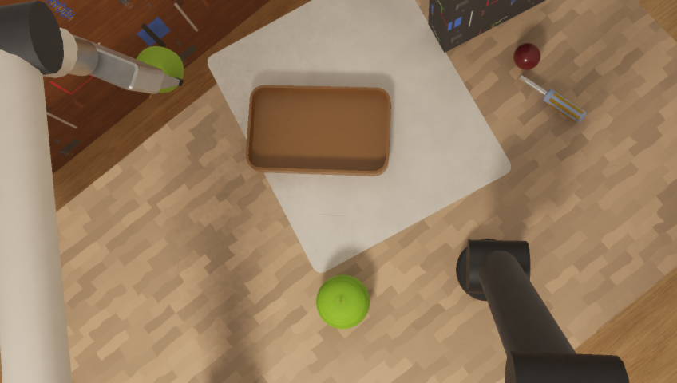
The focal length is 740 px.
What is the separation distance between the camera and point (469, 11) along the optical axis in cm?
107.9

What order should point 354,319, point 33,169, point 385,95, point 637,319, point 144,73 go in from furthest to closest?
1. point 637,319
2. point 385,95
3. point 354,319
4. point 144,73
5. point 33,169

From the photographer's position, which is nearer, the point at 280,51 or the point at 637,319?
the point at 280,51

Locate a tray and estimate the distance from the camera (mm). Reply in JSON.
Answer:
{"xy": [318, 130], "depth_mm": 1217}

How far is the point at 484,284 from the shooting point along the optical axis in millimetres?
896

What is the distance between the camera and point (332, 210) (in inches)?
47.24

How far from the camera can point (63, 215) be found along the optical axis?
4.084ft

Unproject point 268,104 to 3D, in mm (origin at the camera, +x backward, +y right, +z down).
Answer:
(-1232, -116, -144)

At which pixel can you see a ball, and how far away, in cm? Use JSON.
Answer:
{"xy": [527, 56], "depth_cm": 116.1}

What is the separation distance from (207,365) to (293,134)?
0.40 metres

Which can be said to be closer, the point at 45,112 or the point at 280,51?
the point at 45,112

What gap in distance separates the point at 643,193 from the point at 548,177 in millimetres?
147

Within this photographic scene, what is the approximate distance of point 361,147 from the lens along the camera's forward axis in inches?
47.50

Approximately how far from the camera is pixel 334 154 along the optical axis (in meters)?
1.21

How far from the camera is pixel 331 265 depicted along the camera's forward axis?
1.19m

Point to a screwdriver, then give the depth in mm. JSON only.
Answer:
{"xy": [558, 101], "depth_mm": 1166}

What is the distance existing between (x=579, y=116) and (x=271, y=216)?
1.688ft

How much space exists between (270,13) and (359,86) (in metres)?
0.79

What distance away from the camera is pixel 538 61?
1.17 meters

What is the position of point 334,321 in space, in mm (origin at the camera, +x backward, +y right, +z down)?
(-1110, -5, 194)
